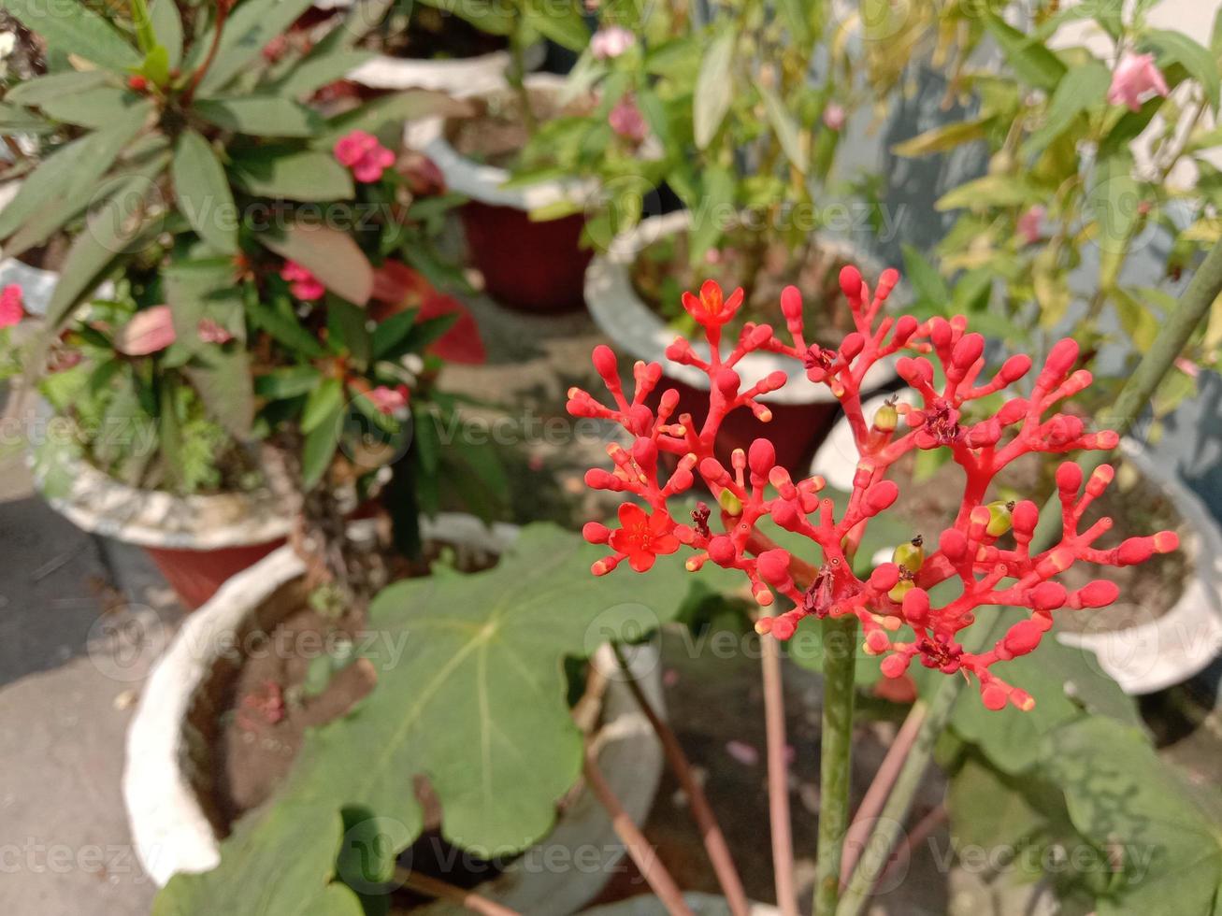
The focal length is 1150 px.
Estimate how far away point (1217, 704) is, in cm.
53.4
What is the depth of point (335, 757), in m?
0.366
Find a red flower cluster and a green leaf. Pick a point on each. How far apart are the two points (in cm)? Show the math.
Red flower cluster: pixel (882, 443), depth ≈ 26.6 cm
Green leaf: pixel (482, 690), depth ≈ 37.1 cm
Offset across the image ≈ 12.9 cm
Depth offset = 37.1 − 26.6 = 10.5 cm
Straight-line distance = √(offset across the image² + depth offset²) = √(12.9² + 10.5²) = 16.6 cm
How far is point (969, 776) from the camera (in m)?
0.390
